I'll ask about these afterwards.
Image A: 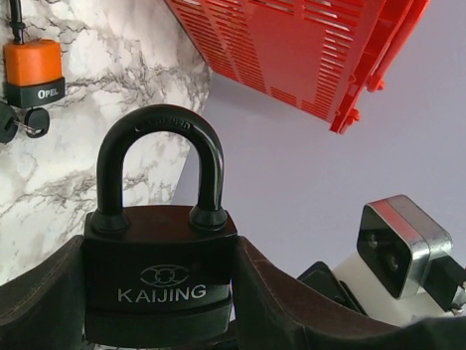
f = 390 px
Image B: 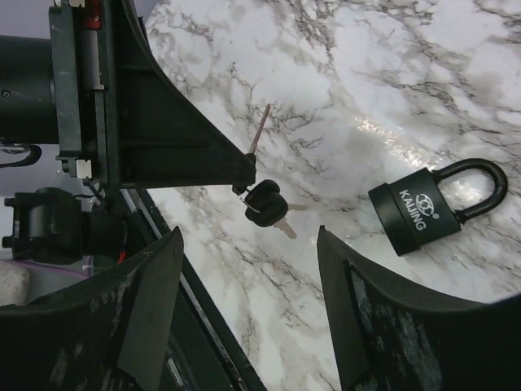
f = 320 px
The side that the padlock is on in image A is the left.
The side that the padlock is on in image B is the right.
